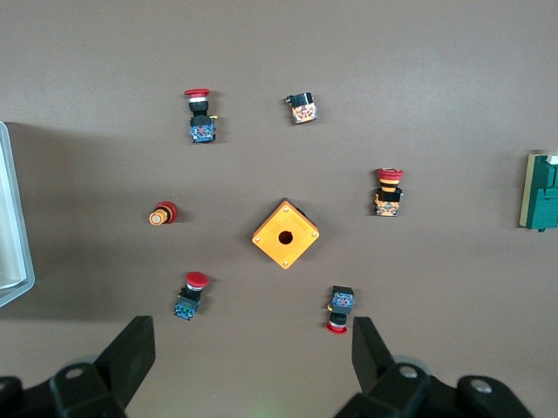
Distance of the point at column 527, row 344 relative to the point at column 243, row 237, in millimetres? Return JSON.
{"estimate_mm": 563}
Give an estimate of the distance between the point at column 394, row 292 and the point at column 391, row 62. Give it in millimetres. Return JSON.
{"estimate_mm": 384}
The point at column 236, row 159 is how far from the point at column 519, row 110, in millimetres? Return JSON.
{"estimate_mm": 455}
